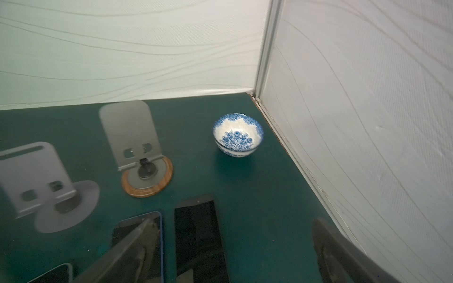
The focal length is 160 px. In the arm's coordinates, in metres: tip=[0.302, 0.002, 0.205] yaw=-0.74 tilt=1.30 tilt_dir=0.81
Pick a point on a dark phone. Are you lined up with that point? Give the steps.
Dark phone: pixel (199, 233)
Going straight down, the gripper lands at: (218, 282)
Error right in the picture: about -0.034 m
Error up in the picture: about 0.057 m
Picture right, in the arm's axes = (cos(yaw), sin(yaw)) = (cos(-0.74), sin(-0.74)) = (0.738, -0.674)
Picture up, in the arm's axes = (-sin(yaw), cos(yaw)) = (0.674, 0.738)
Move = error right * picture right + error up * picture up = -0.034 * (0.738, -0.674) + 0.057 * (0.674, 0.738) = (0.013, 0.065) m
Target = tip + move = (0.302, 0.002) + (0.013, 0.065) = (0.315, 0.067) m
Length of the move = sqrt(0.013^2 + 0.065^2) = 0.066 m
Lined up (within 0.02 m)? 0.066 >= 0.02, so no
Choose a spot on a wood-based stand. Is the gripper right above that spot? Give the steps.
Wood-based stand: pixel (144, 169)
Going straight down, the gripper lands at: (218, 282)
Error right in the picture: about -0.156 m
Error up in the picture: about 0.159 m
Picture right, in the arm's axes = (cos(yaw), sin(yaw)) = (cos(-0.74), sin(-0.74)) = (0.738, -0.674)
Picture up, in the arm's axes = (-sin(yaw), cos(yaw)) = (0.674, 0.738)
Move = error right * picture right + error up * picture up = -0.156 * (0.738, -0.674) + 0.159 * (0.674, 0.738) = (-0.008, 0.222) m
Target = tip + move = (0.302, 0.002) + (-0.008, 0.222) = (0.294, 0.224) m
Length of the move = sqrt((-0.008)^2 + 0.222^2) = 0.222 m
Lined up (within 0.02 m)? 0.222 >= 0.02, so no
